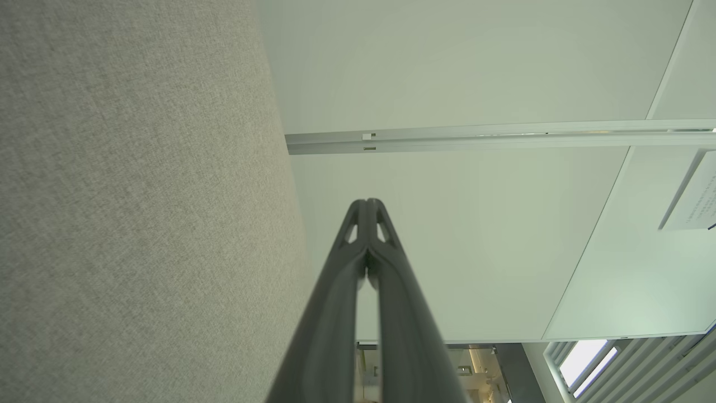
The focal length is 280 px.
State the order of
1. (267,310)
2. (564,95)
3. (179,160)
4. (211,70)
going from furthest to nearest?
(564,95) > (267,310) > (211,70) > (179,160)

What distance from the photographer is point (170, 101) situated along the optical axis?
0.611 ft

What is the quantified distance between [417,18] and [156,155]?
60.9 cm

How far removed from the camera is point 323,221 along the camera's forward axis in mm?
919

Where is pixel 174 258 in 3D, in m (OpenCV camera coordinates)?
(-0.132, 0.049, 0.187)

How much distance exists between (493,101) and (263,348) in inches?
27.35

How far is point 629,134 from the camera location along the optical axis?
67.1 cm

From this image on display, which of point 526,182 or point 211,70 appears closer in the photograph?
point 211,70

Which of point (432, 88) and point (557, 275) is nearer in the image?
point (432, 88)

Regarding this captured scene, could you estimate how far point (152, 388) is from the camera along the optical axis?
0.543ft

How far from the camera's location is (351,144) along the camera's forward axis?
766 millimetres

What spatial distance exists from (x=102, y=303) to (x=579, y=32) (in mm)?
855

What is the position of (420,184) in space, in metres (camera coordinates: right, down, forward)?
(0.175, -0.016, 0.807)

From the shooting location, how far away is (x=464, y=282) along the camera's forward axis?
0.98 m

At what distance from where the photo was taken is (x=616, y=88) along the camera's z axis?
0.62 m

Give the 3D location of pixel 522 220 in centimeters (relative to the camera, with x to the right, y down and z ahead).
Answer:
(49.5, 9.5, 83.4)

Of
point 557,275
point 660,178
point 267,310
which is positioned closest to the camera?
point 267,310

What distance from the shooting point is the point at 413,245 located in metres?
0.92

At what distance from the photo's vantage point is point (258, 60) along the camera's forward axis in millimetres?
333

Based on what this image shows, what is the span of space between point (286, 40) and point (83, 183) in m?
0.62

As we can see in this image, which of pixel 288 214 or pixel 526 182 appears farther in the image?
pixel 526 182

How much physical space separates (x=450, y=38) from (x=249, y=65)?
0.49m

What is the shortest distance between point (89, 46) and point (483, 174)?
0.81m
